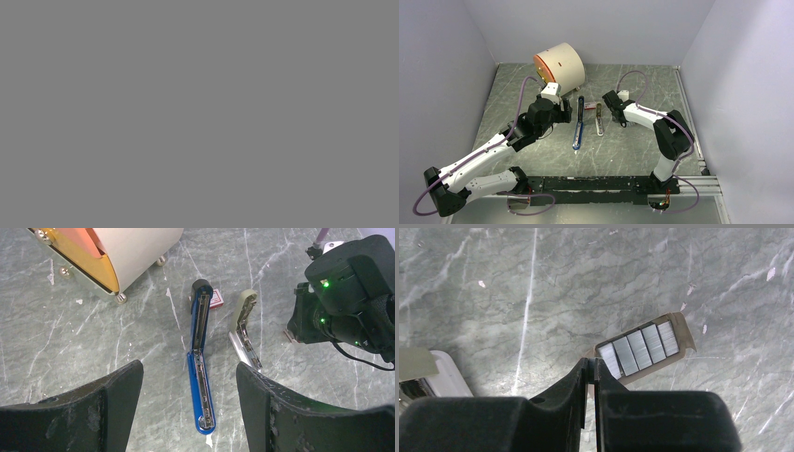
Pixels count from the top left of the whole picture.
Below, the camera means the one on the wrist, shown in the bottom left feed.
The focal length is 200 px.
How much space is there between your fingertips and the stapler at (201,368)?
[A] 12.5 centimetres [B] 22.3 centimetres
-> [B] 22.3 centimetres
